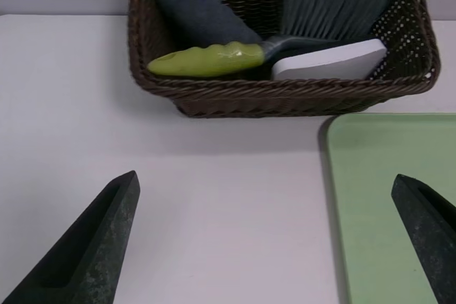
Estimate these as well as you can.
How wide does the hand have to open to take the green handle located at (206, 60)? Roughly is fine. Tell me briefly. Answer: 3 centimetres
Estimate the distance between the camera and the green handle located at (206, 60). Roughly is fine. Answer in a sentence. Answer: The depth is 32 centimetres.
